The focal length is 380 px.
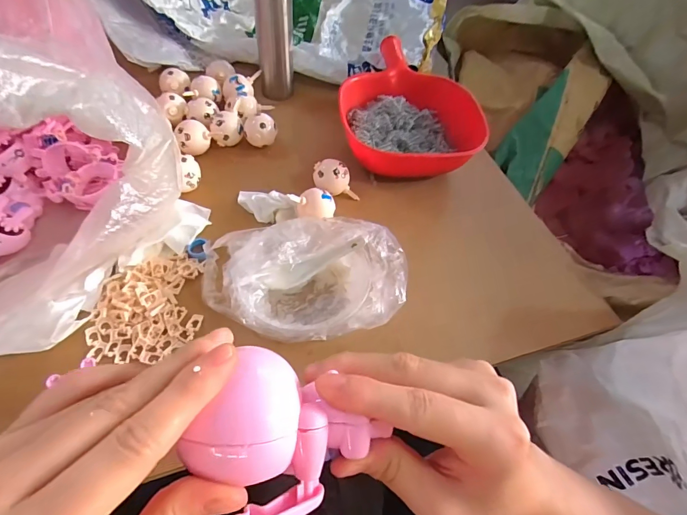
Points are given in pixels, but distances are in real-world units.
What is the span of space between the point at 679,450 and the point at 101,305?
0.575 metres

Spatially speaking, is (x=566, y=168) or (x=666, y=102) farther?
(x=566, y=168)

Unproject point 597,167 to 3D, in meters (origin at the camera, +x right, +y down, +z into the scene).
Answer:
(0.542, -0.192, 0.807)

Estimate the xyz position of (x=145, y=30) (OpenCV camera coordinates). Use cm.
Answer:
(-34.4, -39.6, 65.8)

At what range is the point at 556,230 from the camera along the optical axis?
799 millimetres

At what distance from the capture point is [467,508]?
0.169 metres

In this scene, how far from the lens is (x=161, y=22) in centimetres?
69.0

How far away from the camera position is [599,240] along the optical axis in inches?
28.98

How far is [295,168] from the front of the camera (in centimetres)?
56.7

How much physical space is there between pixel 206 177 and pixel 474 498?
50.4 centimetres

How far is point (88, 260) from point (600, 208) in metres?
0.868

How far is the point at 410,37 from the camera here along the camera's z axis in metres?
0.702

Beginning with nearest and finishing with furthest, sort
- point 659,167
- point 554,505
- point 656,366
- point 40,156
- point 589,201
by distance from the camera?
point 554,505 < point 656,366 < point 40,156 < point 659,167 < point 589,201

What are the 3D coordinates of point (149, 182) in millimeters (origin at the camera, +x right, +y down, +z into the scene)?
(-210, -81, 409)

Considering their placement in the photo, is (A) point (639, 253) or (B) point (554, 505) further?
(A) point (639, 253)

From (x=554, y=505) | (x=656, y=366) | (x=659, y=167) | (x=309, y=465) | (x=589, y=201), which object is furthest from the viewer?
(x=589, y=201)

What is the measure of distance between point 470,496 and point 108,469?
0.476 feet

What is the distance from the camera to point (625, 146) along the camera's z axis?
78.2cm

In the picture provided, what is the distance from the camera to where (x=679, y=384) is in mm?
359

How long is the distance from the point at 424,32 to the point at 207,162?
48.6 centimetres

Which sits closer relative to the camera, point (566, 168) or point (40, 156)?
point (40, 156)

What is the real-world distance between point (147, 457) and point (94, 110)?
34.1 cm

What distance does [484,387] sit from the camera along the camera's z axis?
175 millimetres
